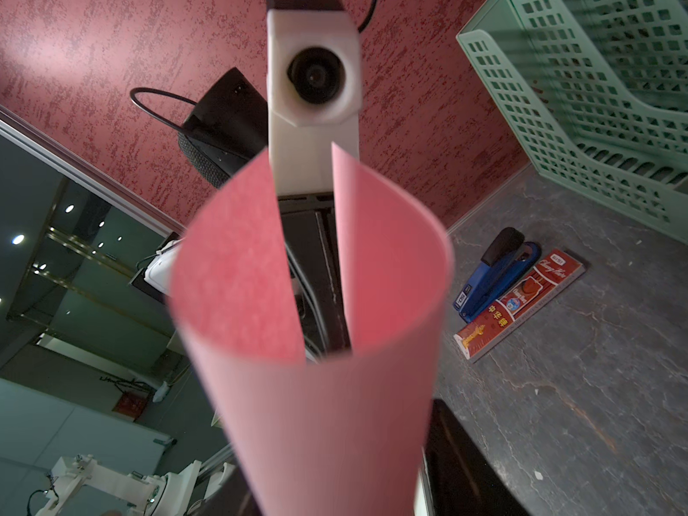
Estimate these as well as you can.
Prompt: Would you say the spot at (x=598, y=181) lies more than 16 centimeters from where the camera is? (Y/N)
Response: Y.

